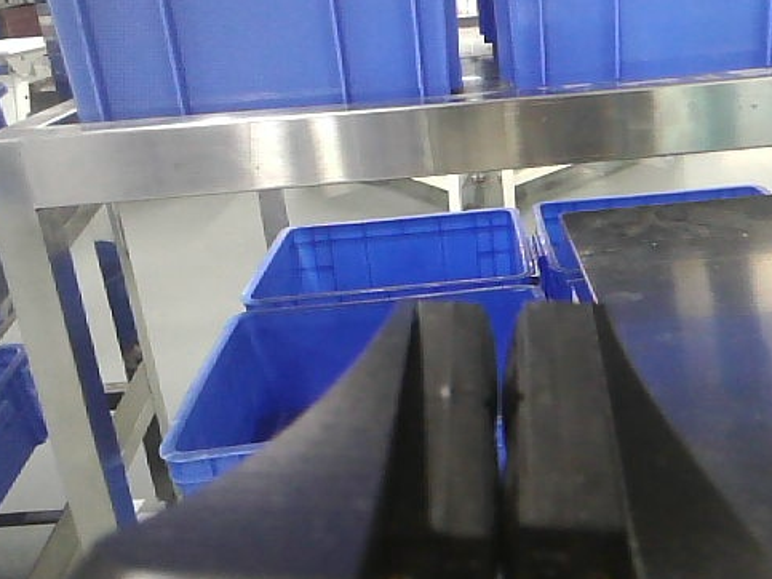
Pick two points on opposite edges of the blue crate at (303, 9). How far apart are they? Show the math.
Actual span ≈ 32.4 cm
Edge pixels: (56, 26), (453, 0)
Span in the image = sqrt((453 - 56)^2 + (26 - 0)^2) = 398 px
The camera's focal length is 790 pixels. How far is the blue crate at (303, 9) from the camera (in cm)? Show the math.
Depth = focal length * actual span / span in the image = 790 * 32.4 / 398 = 64.3 cm
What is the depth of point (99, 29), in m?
0.649
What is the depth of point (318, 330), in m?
1.096
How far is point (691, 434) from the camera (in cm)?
36.9
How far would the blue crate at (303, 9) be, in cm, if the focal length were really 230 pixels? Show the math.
Depth = focal length * actual span / span in the image = 230 * 32.4 / 398 = 18.7 cm
